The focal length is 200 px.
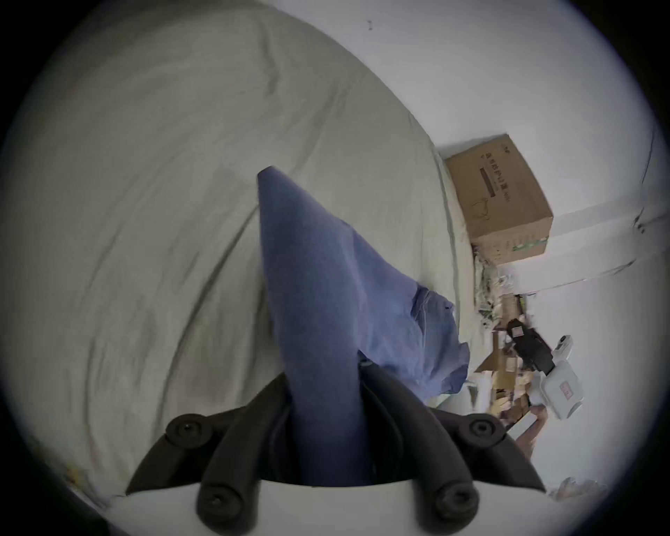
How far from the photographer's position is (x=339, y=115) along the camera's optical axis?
0.961 feet

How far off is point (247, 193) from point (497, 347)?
1550 mm

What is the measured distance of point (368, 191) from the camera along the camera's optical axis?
0.287 m

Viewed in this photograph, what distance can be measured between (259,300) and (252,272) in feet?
0.076

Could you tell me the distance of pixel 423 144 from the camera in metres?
0.712

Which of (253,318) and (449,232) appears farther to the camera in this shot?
(449,232)

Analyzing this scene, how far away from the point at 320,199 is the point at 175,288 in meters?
0.169

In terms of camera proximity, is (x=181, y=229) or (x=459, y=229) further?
(x=459, y=229)

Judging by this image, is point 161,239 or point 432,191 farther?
point 432,191

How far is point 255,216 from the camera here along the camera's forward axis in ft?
0.524

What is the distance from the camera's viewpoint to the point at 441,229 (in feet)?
1.671

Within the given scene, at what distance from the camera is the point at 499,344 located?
98.3cm

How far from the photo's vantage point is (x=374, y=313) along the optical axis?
0.684 feet

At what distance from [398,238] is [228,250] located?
0.847 ft

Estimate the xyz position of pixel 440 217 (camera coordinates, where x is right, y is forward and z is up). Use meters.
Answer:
(0.318, 0.533, 0.154)

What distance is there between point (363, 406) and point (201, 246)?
0.144 meters

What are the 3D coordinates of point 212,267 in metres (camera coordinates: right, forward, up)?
(-0.090, 0.128, 0.001)

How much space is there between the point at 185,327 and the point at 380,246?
245 mm

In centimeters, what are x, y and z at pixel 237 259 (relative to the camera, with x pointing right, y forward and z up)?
(-7.6, 14.4, 0.8)

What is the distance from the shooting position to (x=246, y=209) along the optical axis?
6.11 inches

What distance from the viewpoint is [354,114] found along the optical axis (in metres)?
0.334

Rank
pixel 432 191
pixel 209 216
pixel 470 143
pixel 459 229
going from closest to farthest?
pixel 209 216 < pixel 432 191 < pixel 459 229 < pixel 470 143

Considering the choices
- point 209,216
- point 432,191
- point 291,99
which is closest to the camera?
point 209,216
